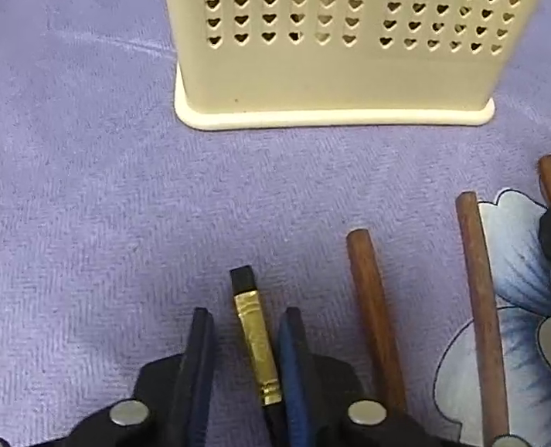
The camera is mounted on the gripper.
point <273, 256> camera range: 144 millimeters.
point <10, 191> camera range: 151 millimeters.
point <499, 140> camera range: 176 millimeters.
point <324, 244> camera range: 147 millimeters.
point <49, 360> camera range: 120 millimeters.
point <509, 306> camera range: 137 millimeters.
